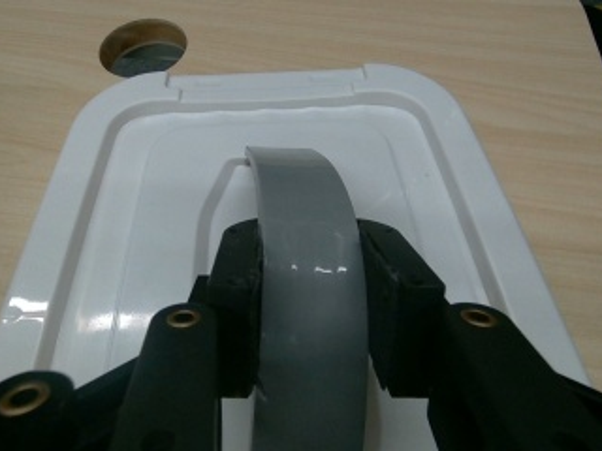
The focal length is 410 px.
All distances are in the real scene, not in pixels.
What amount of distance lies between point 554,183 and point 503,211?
0.031 m

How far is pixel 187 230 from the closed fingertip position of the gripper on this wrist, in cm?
7.8

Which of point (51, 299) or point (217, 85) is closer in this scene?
point (51, 299)

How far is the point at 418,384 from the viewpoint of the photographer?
80 millimetres

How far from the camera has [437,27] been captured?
240 millimetres

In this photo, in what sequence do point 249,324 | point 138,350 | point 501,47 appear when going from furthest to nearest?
point 501,47 → point 138,350 → point 249,324

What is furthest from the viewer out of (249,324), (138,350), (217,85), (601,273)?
(217,85)

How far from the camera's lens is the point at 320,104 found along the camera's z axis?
211mm

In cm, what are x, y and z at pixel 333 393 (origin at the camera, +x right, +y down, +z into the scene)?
(0.7, 3.4, 8.4)

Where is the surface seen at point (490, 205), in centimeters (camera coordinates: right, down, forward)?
(8.1, -0.9, 18.3)

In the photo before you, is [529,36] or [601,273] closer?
[601,273]

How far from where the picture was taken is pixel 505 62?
0.227 meters

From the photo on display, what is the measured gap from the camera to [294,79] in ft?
0.707

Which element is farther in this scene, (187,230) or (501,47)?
(501,47)

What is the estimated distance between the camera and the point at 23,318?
0.151 metres

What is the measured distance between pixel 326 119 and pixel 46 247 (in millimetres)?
141

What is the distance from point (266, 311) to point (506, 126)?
6.89 inches

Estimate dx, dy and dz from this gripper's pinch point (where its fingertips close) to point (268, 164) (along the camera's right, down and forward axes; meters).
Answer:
(-0.011, -0.025, 0.009)

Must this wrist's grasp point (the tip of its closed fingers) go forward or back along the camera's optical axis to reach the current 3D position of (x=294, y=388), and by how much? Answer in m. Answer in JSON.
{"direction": "back", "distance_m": 0.030}

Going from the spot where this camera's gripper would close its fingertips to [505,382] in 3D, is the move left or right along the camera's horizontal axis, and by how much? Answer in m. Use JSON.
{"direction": "right", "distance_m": 0.027}

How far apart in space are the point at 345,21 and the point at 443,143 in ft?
0.328

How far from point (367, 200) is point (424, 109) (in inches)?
2.45

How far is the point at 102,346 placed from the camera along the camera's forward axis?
0.489 feet

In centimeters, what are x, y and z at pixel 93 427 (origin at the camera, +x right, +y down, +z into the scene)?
(-3.1, 3.0, 5.9)

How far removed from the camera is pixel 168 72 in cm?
21.9

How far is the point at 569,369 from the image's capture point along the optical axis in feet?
0.496

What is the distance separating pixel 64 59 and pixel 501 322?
0.251 meters
